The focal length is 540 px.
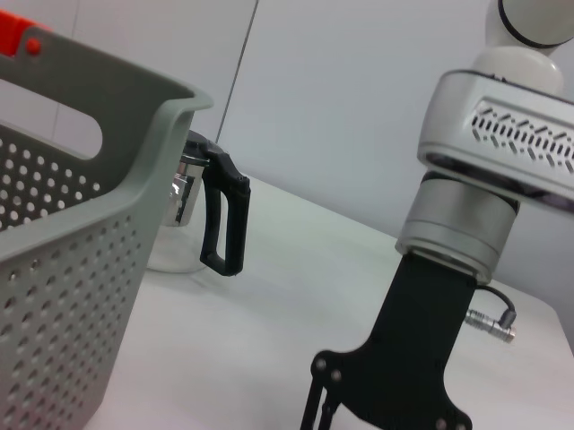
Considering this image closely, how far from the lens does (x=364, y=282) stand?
644 mm

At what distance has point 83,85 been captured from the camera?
0.311 metres

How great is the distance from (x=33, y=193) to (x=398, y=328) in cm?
23.0

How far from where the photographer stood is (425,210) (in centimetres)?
31.3

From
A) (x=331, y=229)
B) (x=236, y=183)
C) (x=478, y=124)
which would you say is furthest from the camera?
(x=331, y=229)

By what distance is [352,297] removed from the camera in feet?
1.949

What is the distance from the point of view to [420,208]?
317 millimetres

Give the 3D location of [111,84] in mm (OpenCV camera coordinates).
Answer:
(-94, -74, 305)

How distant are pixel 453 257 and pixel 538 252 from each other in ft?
1.985

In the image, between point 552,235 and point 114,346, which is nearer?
point 114,346

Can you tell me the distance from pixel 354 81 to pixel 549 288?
43.0cm

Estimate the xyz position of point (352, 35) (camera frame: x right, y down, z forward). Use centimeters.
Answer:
(10.6, -27.5, 82.3)

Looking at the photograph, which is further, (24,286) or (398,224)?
(398,224)

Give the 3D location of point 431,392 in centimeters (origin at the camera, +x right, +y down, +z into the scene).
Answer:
(7.9, 9.2, 29.0)

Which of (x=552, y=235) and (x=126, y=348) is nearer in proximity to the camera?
(x=126, y=348)

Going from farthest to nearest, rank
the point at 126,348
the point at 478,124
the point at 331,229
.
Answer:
the point at 331,229 > the point at 126,348 > the point at 478,124

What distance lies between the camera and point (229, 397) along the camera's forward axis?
0.373 m

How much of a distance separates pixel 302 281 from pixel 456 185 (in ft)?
1.012

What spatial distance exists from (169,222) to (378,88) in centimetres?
45.6

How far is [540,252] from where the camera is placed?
2.708ft

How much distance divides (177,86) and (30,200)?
0.123 metres

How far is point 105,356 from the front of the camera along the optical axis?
0.922 ft

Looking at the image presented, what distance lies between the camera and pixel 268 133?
0.898 meters
